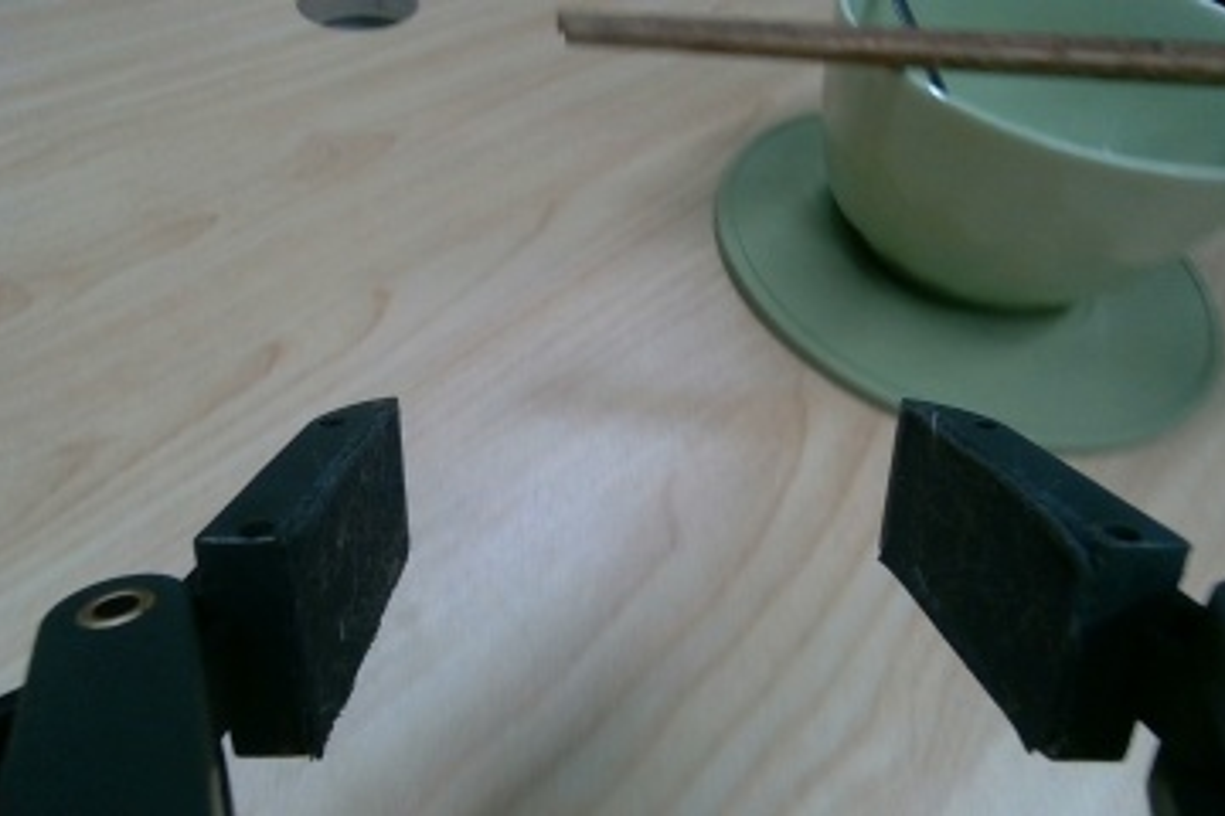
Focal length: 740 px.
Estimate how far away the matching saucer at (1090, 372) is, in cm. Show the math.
Physical span ≈ 15.0 cm
Edges: (716, 208), (1200, 399)
Span in the image = √((1200 - 716)² + (399 - 208)²) = 520 px
Distance = focal length × physical span / span in the image = 740 × 15.0 / 520 = 21.3 cm
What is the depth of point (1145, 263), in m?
0.184
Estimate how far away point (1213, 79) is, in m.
0.170
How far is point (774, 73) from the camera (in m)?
0.308
